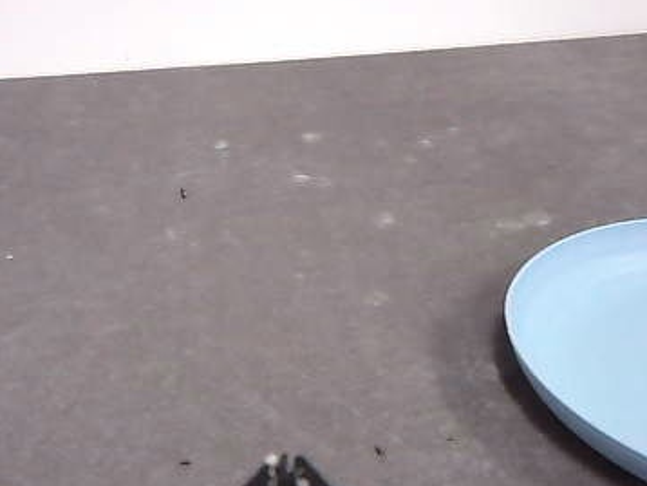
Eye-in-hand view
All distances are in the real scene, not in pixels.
distance from pixel (431, 389) to pixel (432, 279) is roughly 9.1 cm
Looking through the camera, pixel (400, 49) is about 77.4 cm away.
Of the two, pixel (65, 174) and pixel (541, 353), the one nearest the camera is pixel (541, 353).
The real-world distance between pixel (541, 353) and pixel (65, 174) is approximately 33.6 cm.
Between pixel (154, 476) and pixel (431, 389), the one closer to the camera is pixel (154, 476).
In camera coordinates, pixel (432, 279) has a depth of 41.7 cm.
